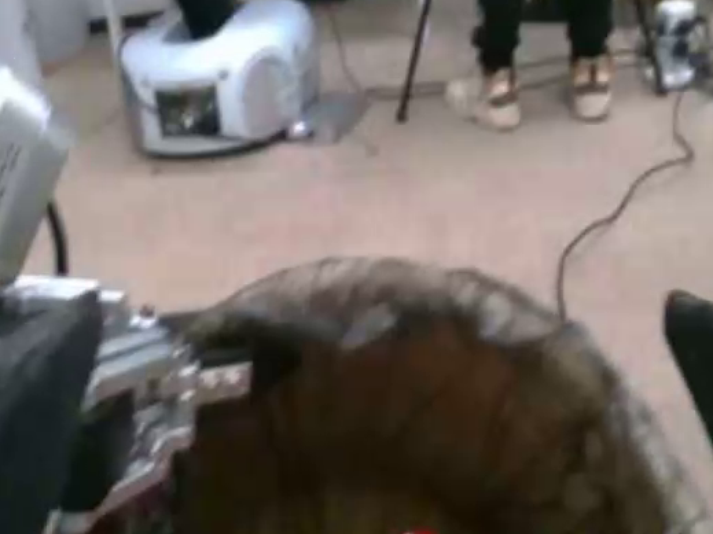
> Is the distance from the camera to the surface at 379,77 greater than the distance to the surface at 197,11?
yep
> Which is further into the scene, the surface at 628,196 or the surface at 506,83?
the surface at 506,83
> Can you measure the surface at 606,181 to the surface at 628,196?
around 0.1 metres
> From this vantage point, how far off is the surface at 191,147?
around 1.9 metres
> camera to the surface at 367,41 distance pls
around 2.6 metres
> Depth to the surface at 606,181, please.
around 1.6 metres
